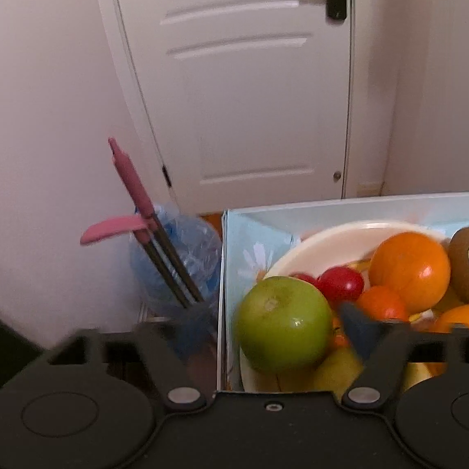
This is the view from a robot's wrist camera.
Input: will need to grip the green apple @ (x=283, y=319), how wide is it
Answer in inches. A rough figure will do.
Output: 2 in
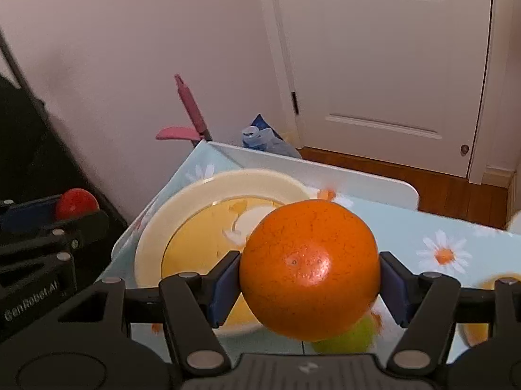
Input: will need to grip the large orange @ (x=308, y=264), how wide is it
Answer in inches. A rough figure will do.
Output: 2 in
